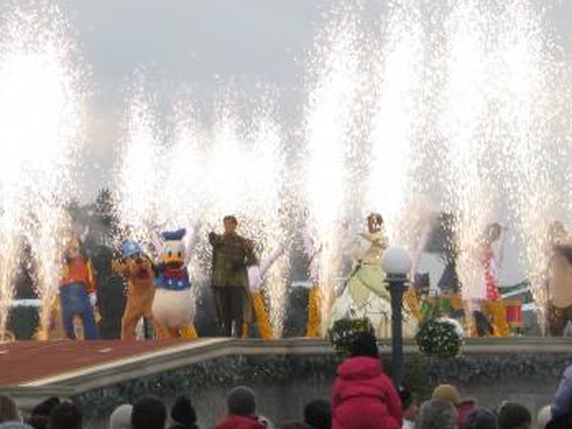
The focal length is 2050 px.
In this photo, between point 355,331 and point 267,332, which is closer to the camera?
point 355,331

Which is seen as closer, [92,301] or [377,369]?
[377,369]

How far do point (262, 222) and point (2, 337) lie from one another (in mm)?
22188

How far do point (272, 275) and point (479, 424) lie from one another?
49.6 m

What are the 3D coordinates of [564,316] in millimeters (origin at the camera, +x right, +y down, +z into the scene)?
(4384, 1604, 32307)

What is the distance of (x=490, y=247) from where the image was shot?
35.0m

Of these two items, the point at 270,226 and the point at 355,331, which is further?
the point at 270,226

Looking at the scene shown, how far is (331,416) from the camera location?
12214 mm

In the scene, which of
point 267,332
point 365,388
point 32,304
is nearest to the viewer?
point 365,388

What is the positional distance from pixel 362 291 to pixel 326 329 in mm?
2552

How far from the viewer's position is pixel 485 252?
3500 centimetres

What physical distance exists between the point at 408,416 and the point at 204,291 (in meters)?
50.6

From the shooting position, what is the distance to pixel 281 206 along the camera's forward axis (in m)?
60.8

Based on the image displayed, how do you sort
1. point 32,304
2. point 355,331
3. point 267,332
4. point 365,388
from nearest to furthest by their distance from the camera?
point 365,388 → point 355,331 → point 267,332 → point 32,304

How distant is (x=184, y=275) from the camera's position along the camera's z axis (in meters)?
32.5

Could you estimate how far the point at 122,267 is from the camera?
3208cm

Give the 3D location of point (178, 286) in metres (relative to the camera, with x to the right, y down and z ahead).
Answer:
(-1.70, 1.14, 32.48)

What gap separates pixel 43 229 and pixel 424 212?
12.5 meters

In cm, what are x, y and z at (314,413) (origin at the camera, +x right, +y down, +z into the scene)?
(18, 122, 1259)

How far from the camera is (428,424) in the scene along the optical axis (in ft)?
32.9

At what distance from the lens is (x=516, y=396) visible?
32.0 metres

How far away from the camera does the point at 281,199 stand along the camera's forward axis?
5982cm

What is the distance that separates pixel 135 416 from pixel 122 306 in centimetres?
5739
